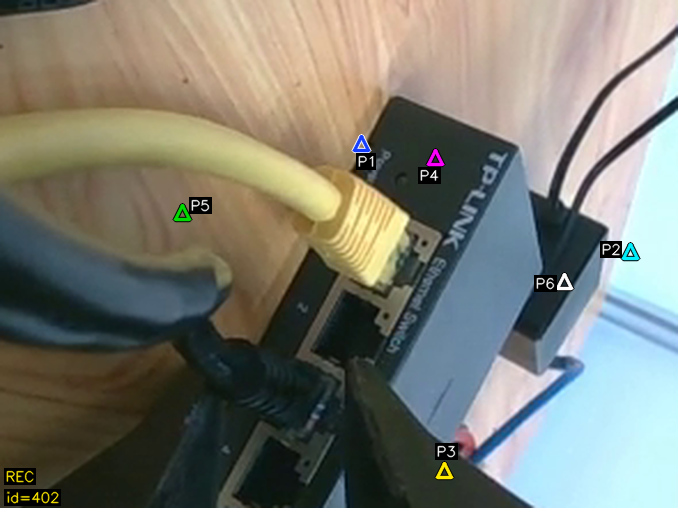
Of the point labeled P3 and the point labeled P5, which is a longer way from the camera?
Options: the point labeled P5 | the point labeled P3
the point labeled P5

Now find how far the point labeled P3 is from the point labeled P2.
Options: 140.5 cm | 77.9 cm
77.9 cm

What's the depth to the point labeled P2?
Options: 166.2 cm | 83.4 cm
83.4 cm

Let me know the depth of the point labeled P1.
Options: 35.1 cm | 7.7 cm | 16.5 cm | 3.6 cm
16.5 cm

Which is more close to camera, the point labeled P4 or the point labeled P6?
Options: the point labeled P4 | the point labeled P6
the point labeled P4

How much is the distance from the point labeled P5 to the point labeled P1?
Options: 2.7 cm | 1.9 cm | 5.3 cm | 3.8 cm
5.3 cm

